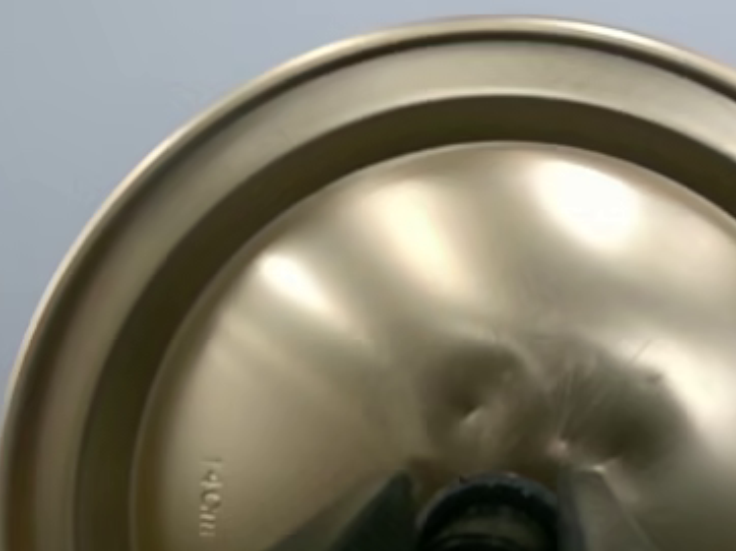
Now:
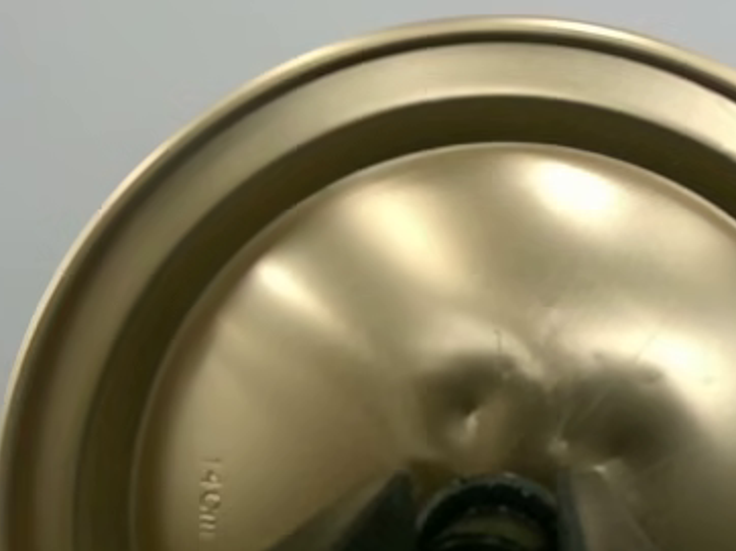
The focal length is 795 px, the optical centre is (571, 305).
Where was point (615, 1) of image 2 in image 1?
out of view
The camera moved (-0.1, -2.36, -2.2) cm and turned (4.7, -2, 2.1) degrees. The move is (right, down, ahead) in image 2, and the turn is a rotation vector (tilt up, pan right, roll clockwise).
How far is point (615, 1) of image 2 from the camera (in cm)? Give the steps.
Same point in image 1: out of view, so can't triangulate
Depth by eye ≈ 50.7 cm
